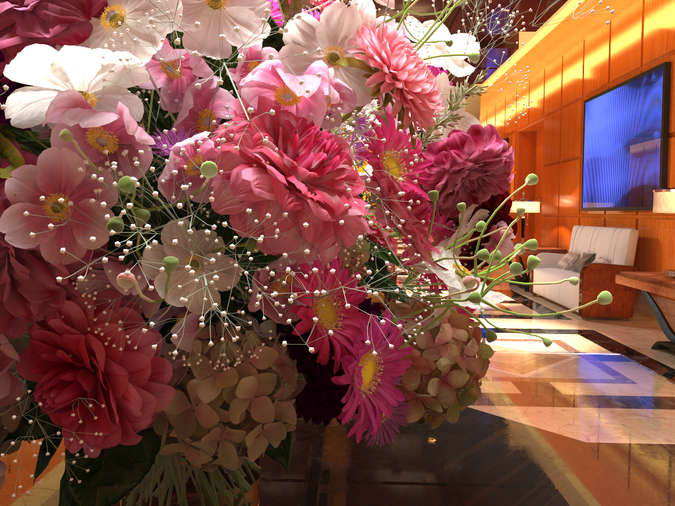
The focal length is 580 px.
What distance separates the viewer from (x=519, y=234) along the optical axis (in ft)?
36.4

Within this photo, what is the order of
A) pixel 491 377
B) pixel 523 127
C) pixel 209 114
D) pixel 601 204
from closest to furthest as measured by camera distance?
pixel 209 114 → pixel 491 377 → pixel 601 204 → pixel 523 127

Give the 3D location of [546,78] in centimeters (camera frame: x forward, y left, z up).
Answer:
(936, -335, 243)

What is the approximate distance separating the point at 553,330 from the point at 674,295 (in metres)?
1.51

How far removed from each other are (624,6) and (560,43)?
6.83 ft

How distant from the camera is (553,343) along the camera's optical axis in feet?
15.9

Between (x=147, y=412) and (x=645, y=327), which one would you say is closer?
(x=147, y=412)

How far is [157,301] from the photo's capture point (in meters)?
0.35

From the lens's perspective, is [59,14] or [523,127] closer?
[59,14]

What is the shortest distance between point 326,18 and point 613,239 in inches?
258

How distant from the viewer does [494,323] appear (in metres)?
5.69

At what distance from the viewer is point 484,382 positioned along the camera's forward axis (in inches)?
43.9

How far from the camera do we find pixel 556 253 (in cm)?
757

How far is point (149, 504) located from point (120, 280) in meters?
0.21

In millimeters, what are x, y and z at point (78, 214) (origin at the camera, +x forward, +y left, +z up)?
(335, 148, 9)

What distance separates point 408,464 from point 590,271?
5703 millimetres

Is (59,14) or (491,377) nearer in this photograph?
(59,14)

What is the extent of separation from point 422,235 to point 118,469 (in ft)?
0.94

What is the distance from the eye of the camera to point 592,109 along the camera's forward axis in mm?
7439

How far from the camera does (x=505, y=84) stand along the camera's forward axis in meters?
11.9

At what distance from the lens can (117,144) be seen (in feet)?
1.13

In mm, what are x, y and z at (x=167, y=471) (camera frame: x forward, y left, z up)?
(542, 157, -224)

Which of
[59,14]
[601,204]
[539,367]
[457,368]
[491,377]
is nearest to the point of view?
[59,14]
